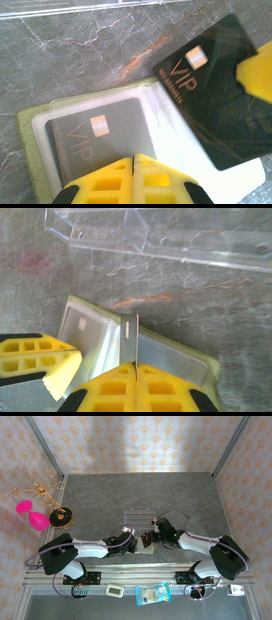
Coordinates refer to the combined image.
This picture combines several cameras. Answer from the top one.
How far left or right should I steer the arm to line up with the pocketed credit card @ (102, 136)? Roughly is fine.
Close to 2 centimeters to the left.
